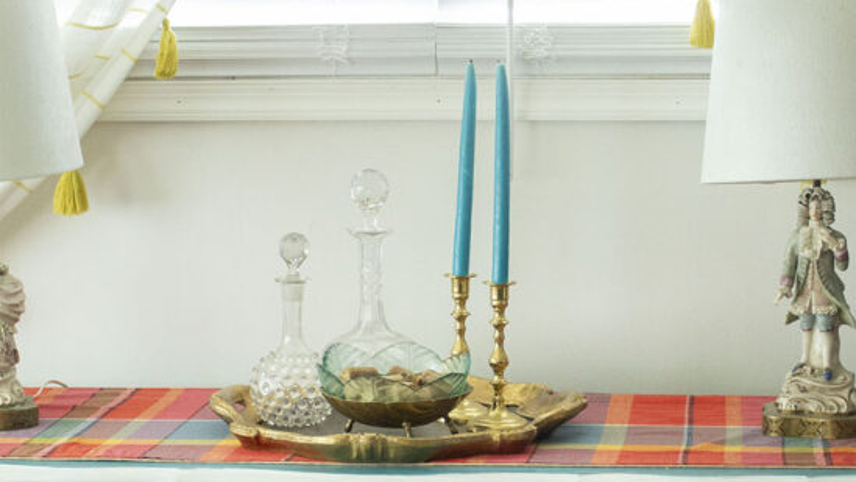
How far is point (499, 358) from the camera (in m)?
2.260
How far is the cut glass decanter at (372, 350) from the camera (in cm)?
220.5
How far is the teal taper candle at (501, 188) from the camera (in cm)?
218.6
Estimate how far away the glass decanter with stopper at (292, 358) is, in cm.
224.0
